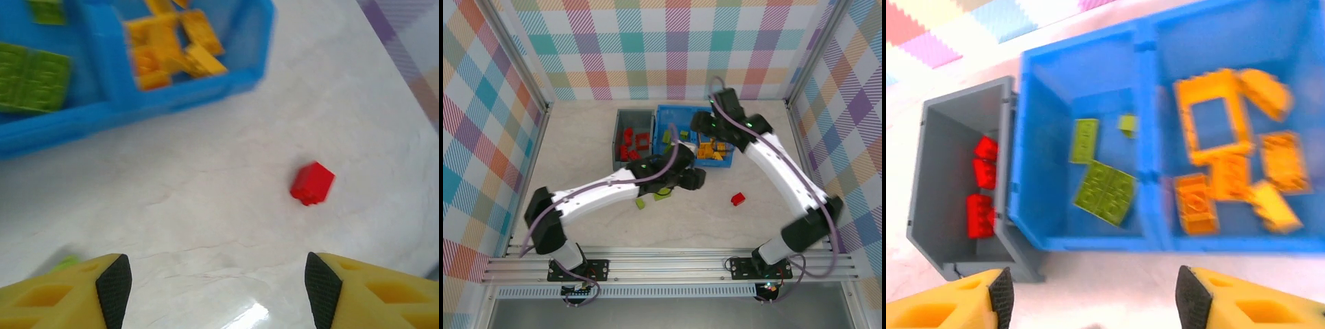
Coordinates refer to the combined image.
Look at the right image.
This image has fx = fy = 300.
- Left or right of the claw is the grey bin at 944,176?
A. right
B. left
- B
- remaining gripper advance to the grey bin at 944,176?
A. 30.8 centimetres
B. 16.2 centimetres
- A
